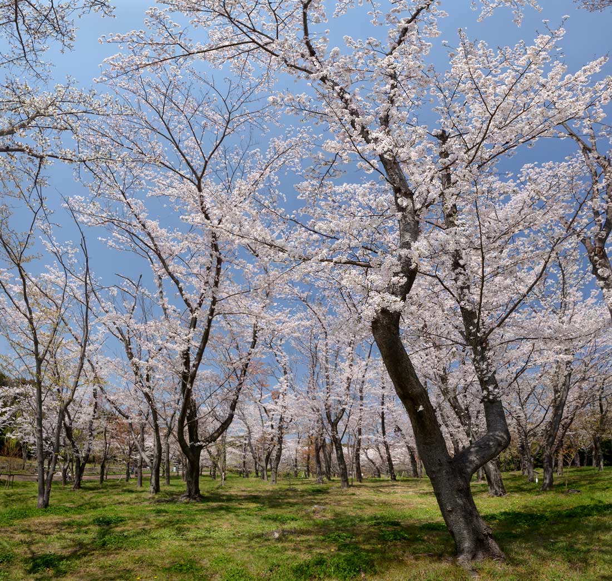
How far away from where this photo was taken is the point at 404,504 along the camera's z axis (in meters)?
12.3

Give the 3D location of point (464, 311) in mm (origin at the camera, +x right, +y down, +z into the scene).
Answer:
(3003, 396, 7379)

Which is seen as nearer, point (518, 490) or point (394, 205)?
point (394, 205)

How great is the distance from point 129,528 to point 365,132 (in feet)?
29.1

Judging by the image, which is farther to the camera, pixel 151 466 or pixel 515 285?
pixel 151 466

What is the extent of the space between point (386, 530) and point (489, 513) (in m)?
3.12

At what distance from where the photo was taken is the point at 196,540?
709 centimetres

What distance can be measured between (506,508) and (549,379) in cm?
518

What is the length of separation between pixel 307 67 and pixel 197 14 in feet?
6.23

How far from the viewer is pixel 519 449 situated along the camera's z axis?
2144 cm

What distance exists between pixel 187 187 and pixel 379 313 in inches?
303

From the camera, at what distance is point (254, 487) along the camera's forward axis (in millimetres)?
20500

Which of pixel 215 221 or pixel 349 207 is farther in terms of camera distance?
pixel 215 221

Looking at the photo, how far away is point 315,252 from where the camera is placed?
618 centimetres

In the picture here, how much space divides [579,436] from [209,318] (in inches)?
892

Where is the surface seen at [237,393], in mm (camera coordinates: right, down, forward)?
(-2358, 3570, 13453)

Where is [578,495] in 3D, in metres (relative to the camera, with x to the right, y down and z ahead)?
(7.82, 5.86, 11.15)

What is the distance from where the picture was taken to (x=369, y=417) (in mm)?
24391

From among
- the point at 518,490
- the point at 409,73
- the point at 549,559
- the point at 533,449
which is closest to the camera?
the point at 549,559

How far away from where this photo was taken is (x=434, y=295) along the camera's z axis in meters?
9.23

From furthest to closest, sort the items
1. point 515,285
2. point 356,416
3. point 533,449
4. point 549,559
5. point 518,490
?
point 533,449 > point 356,416 > point 518,490 > point 515,285 > point 549,559

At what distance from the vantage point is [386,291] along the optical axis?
19.3ft

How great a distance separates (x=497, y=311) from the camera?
1059 centimetres
